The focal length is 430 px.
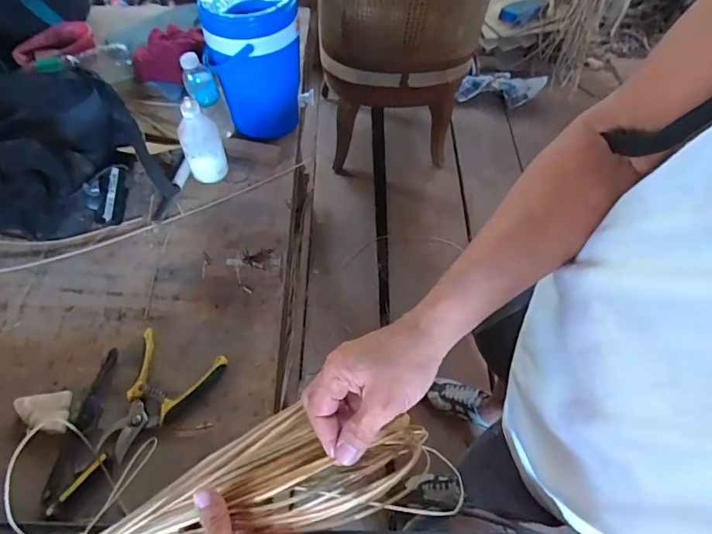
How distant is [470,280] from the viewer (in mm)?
362

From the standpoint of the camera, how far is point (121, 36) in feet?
3.658

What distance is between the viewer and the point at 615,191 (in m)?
0.376

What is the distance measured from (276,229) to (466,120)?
1.334 m

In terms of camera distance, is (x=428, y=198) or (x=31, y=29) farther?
(x=428, y=198)

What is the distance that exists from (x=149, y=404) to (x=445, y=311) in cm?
46.1

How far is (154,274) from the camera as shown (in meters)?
0.707

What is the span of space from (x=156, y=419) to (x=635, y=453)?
1.774 ft

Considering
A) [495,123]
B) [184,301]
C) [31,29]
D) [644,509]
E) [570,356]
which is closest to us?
[644,509]

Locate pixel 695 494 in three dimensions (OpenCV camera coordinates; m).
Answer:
(0.188, 0.127, 0.264)

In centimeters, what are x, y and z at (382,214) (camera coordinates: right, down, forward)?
(9.0, -19.9, 162.4)

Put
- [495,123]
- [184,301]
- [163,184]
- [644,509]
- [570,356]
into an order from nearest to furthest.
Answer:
[644,509] → [570,356] → [184,301] → [163,184] → [495,123]

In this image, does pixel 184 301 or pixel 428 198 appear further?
pixel 428 198

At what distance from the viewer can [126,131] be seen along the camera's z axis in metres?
0.784

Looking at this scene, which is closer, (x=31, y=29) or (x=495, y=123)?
(x=31, y=29)

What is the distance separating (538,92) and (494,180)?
19.49 inches

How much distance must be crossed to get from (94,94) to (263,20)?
0.346 m

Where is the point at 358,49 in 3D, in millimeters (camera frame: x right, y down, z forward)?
(1, -672, 1325)

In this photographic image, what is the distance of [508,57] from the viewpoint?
6.720 ft

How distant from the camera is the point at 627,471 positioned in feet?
1.068

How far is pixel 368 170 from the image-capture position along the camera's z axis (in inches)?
69.14

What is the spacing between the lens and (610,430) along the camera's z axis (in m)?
0.339

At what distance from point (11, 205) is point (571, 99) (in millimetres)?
2073
